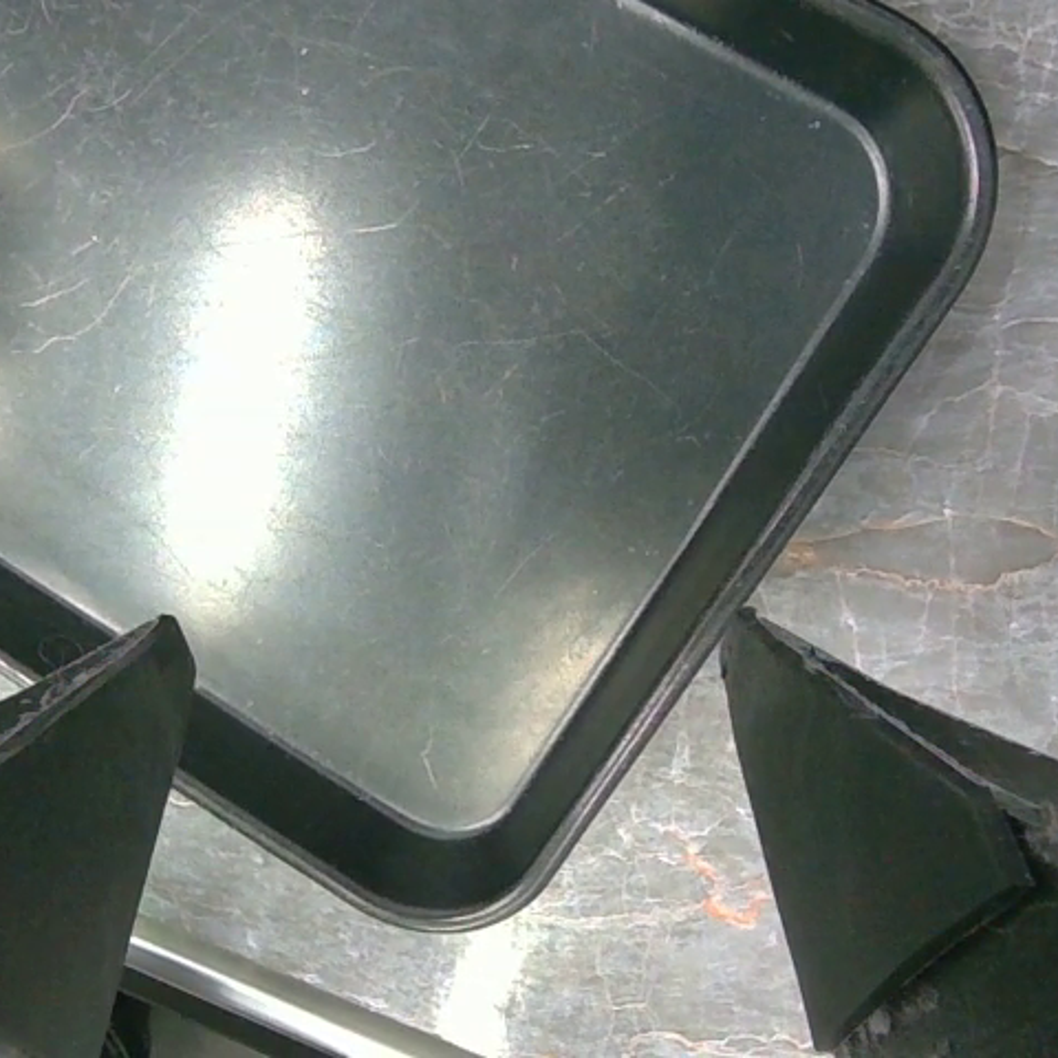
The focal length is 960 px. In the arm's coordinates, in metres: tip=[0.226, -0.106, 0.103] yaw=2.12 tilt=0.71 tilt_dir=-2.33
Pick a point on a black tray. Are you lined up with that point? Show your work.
Black tray: at (349, 329)
Where the gripper would land, going straight down: (541, 520)
Gap right in the picture ~ -0.051 m
Gap up in the picture ~ 0.047 m
Picture right, in the arm's axes = (cos(yaw), sin(yaw)) = (cos(2.12), sin(2.12)) = (-0.522, 0.853)
Picture up, in the arm's axes = (-sin(yaw), cos(yaw)) = (-0.853, -0.522)
Move = gap right * picture right + gap up * picture up = -0.051 * (-0.522, 0.853) + 0.047 * (-0.853, -0.522) = (-0.013, -0.068) m
New position = tip + move = (0.226, -0.106) + (-0.013, -0.068) = (0.213, -0.174) m
Distance to move = sqrt((-0.013)**2 + (-0.068)**2) = 0.069 m
Lined up (within 0.02 m)? 0.069 >= 0.02, so no
